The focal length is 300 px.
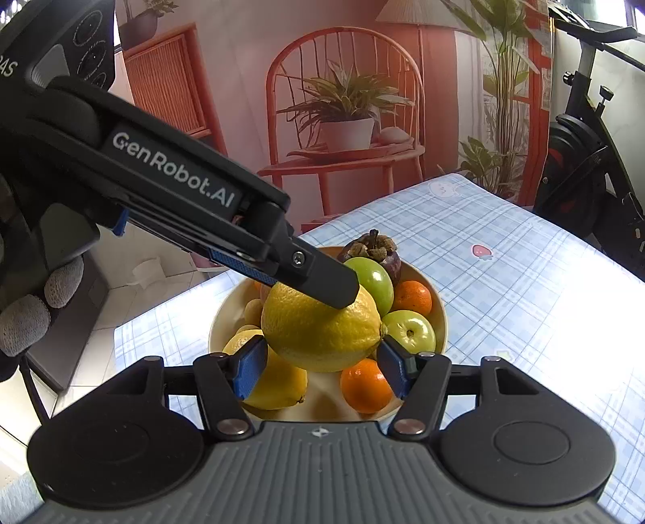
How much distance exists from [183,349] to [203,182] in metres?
0.246

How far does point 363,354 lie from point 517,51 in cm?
97.1

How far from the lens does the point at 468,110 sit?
2.276 ft

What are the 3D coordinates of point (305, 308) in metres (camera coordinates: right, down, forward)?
(-0.006, 0.018, 0.124)

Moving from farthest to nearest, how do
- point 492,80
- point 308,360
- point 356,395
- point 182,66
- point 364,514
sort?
point 492,80 > point 182,66 > point 356,395 > point 308,360 > point 364,514

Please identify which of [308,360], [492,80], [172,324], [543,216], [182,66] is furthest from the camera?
[543,216]

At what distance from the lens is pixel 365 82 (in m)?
0.635

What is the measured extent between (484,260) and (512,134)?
28.12 inches

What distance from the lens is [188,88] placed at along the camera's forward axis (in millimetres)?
580

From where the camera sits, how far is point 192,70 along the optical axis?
0.556m

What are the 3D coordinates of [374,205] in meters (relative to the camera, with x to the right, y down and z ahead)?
(0.078, -0.085, 0.424)

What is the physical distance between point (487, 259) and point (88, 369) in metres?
1.298

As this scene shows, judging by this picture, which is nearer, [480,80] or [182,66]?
[182,66]

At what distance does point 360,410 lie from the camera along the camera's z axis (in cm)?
17.8

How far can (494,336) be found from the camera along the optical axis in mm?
223

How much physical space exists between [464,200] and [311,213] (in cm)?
48.5

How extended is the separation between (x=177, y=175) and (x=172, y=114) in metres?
0.723

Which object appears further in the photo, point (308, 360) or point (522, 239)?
point (522, 239)

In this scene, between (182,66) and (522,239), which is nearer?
(522,239)

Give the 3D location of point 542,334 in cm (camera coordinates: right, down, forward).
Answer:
(19.8, 6.2, 21.2)

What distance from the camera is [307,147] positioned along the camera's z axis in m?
0.724

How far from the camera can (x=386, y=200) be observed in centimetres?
43.5

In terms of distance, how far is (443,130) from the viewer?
0.727 meters
